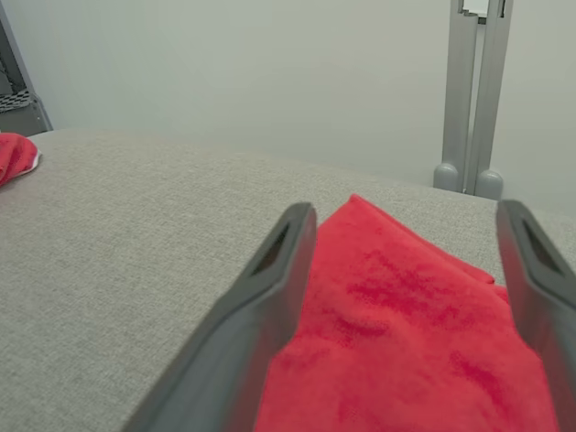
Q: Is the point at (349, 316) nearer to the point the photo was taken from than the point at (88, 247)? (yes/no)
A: yes
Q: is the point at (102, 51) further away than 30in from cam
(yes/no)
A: yes
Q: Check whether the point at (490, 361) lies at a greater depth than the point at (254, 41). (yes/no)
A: no
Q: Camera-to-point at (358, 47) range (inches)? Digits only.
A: 25.5
